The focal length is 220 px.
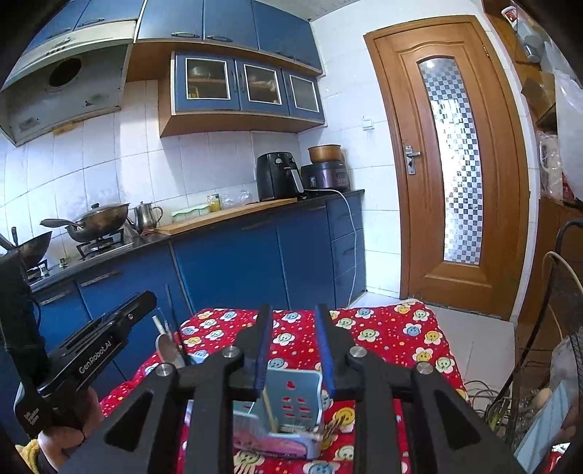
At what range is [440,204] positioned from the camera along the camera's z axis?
1093 mm

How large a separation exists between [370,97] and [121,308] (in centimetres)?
161.1

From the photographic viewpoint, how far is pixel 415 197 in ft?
3.920

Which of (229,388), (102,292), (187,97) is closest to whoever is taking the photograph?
(229,388)

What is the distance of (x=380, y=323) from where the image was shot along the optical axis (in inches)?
15.88

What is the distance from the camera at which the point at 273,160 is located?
118.0cm

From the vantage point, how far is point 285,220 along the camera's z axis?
1032mm

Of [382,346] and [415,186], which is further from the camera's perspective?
[415,186]

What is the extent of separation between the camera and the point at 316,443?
6.81 inches

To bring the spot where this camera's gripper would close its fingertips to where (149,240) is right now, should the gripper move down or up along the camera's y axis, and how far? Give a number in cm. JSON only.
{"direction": "up", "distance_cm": 7.9}

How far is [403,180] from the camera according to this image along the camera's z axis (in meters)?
1.215

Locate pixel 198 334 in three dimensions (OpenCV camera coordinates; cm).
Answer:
(-21.4, 18.5, 45.7)

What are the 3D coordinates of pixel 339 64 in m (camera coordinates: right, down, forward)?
(0.345, -1.378, 1.168)

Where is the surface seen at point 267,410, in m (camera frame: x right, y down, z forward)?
(-0.028, 0.174, 0.203)

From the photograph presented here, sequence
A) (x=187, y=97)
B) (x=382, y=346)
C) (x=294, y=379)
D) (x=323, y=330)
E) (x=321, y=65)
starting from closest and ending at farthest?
1. (x=323, y=330)
2. (x=294, y=379)
3. (x=382, y=346)
4. (x=187, y=97)
5. (x=321, y=65)

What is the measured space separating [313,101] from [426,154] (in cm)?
87.1

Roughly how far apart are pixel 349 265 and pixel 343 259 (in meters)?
0.094

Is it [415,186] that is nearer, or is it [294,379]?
[294,379]

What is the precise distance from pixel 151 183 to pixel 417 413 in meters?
1.321

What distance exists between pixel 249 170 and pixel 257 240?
70.9 cm

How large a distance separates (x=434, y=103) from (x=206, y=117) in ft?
4.213

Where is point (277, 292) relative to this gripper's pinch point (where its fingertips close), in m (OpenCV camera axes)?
(-0.073, 0.147, 0.918)

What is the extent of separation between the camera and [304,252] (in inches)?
45.26

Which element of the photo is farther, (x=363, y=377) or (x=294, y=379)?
(x=294, y=379)

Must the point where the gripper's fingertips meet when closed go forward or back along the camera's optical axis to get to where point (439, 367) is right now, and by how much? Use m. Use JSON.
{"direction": "forward", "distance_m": 0.127}

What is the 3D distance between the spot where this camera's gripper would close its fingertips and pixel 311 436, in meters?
0.142

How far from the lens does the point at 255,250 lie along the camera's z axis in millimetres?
936
